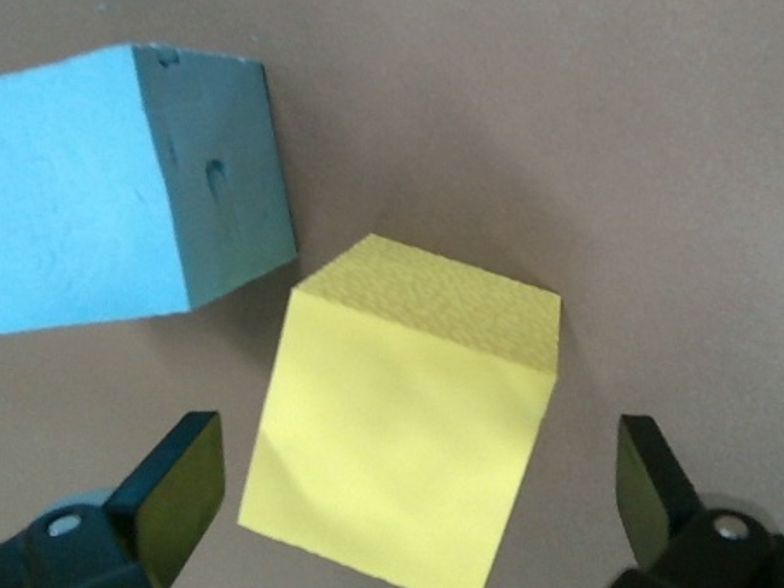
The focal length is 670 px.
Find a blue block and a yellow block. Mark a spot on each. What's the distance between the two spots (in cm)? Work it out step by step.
Blue block: pixel (102, 189), depth: about 15.1 cm
Yellow block: pixel (405, 448), depth: about 14.4 cm
Difference in the image plane: about 8.9 cm
Depth difference = 15.1 - 14.4 = 0.7 cm
Distance = sqrt(difference in the image plane^2 + depth difference^2) = sqrt(8.9^2 + 0.7^2) = 8.9 cm
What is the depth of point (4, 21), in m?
0.21
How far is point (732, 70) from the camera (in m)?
0.18
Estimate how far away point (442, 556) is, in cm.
14.7
